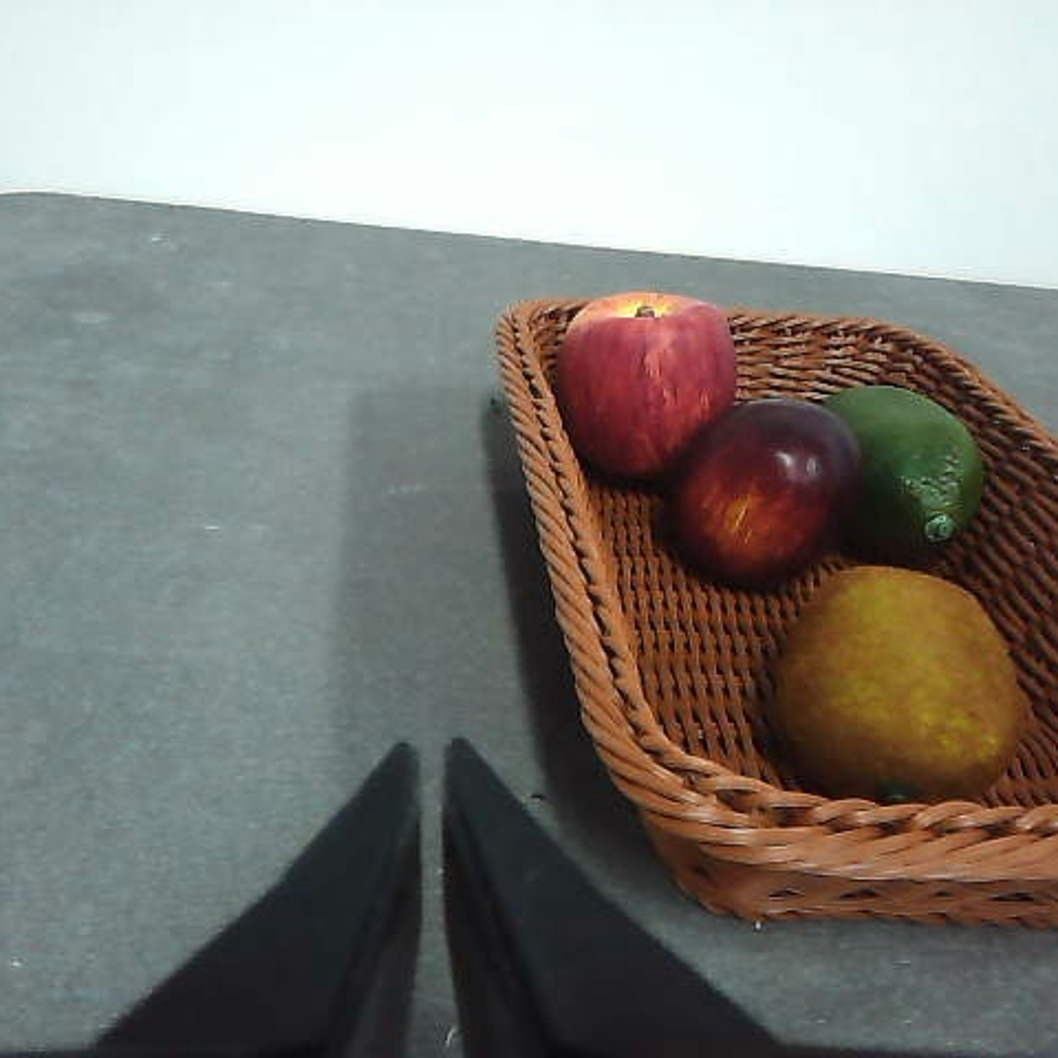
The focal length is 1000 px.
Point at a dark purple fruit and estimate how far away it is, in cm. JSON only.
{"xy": [763, 488], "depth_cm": 32.4}
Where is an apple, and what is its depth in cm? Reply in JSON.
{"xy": [649, 382], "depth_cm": 36.7}
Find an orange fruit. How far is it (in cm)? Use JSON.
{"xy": [895, 682], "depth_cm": 25.0}
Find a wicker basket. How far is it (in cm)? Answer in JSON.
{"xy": [638, 730], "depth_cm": 21.6}
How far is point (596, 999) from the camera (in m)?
0.071
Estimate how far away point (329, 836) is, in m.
0.097
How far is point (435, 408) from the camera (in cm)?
47.2
